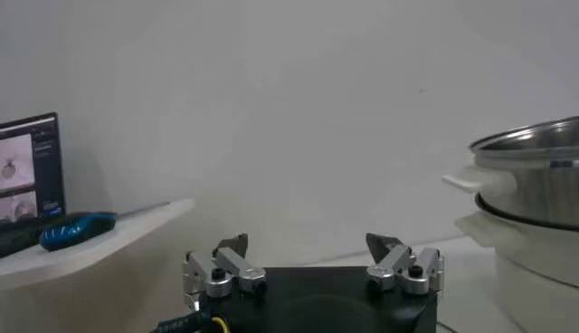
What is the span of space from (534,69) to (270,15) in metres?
0.547

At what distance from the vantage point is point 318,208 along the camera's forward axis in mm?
664

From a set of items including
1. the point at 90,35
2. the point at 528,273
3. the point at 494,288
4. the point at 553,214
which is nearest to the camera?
the point at 553,214

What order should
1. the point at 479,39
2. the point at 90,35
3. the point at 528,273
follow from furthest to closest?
the point at 90,35 > the point at 479,39 > the point at 528,273

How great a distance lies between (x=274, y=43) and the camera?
0.636m

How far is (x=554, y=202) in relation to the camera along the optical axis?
263 mm

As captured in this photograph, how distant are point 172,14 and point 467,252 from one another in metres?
0.783

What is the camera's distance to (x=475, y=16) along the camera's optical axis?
1.927 ft

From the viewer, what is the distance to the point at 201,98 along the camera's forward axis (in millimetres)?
664

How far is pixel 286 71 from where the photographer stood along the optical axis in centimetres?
63.9

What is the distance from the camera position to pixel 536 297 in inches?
12.03

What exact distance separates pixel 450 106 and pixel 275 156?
38.2 centimetres

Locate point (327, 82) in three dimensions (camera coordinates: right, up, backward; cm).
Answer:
(7.6, 18.4, -63.3)

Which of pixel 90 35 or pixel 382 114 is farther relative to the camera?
pixel 90 35

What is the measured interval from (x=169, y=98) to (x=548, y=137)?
701 mm

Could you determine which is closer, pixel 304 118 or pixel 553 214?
pixel 553 214

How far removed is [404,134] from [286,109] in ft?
0.848

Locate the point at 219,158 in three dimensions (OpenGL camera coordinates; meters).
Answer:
(-0.166, 0.024, -0.675)

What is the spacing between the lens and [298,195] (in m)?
0.666

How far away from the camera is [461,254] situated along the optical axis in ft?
1.825

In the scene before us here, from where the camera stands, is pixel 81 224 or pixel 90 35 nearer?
pixel 81 224

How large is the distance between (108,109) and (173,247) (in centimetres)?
35.8

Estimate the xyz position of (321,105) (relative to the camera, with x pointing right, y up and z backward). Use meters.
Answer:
(0.063, 0.137, -0.640)
